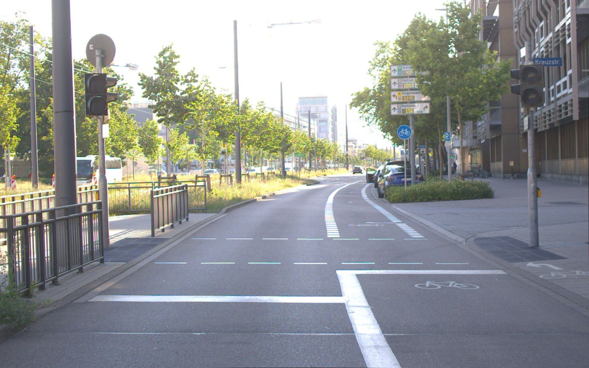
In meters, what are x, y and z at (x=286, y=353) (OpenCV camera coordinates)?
(-0.05, 1.39, 8.52)

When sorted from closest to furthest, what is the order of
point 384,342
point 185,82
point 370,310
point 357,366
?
1. point 357,366
2. point 384,342
3. point 370,310
4. point 185,82

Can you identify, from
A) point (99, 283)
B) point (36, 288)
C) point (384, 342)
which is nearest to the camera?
point (384, 342)

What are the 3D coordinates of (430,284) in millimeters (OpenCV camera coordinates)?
(1714, 1283, 13043)

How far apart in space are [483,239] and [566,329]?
10654 millimetres

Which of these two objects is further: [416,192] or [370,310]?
[416,192]

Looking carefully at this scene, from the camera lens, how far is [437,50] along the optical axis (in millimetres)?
44738

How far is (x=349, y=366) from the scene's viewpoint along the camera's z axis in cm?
798

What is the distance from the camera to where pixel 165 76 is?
1325 inches

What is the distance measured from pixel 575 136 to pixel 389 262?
166 feet

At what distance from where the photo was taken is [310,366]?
314 inches

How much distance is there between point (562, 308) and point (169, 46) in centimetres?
2485

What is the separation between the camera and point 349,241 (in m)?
20.3

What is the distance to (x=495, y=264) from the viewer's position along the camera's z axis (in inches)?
622

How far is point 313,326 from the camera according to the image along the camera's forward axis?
9.78m

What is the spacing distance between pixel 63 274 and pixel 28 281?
1.50 metres

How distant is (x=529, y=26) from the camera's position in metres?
75.2

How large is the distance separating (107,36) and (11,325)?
33.6 feet

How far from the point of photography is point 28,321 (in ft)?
30.4

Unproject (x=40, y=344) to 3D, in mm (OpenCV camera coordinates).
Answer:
(-2115, 1372, 8816)

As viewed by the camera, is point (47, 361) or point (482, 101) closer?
point (47, 361)

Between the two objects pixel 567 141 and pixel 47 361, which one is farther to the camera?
pixel 567 141

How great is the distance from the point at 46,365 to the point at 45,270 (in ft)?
14.5
